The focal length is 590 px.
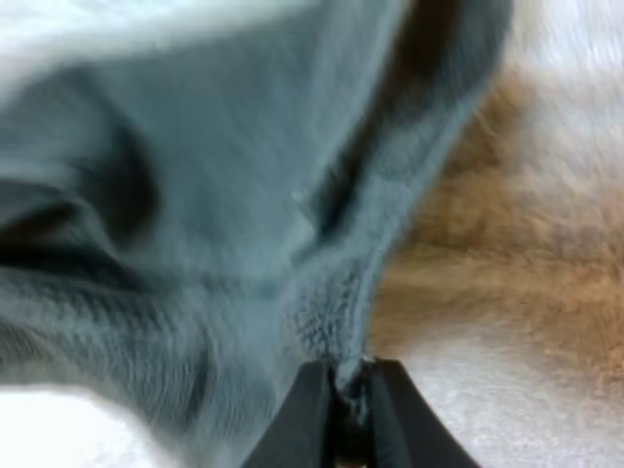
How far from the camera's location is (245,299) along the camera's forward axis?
19.4 cm

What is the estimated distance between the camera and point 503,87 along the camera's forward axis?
18.2cm

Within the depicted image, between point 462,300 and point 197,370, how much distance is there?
0.336ft

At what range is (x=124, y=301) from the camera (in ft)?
0.694

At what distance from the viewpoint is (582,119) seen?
20.5cm

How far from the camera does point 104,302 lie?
211 mm

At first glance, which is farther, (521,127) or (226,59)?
(521,127)

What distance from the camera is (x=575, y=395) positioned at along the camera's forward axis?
0.705ft

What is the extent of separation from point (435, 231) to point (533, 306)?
4.5 cm

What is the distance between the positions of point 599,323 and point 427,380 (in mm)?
67

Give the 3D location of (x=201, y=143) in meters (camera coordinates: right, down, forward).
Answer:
(-0.037, -0.032, 0.189)

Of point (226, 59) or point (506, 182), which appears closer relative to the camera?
point (226, 59)

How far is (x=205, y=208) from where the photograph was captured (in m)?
0.197

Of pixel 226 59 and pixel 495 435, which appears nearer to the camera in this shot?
pixel 226 59

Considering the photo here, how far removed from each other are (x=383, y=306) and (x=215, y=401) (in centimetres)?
7.8

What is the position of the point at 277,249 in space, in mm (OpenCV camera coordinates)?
(-13, 2, 186)

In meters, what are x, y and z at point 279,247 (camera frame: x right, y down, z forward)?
(-0.012, 0.001, 0.186)

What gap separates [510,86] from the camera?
192 mm

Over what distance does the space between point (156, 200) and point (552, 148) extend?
0.455 ft

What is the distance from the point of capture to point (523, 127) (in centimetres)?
21.4

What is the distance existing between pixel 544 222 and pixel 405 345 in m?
0.072
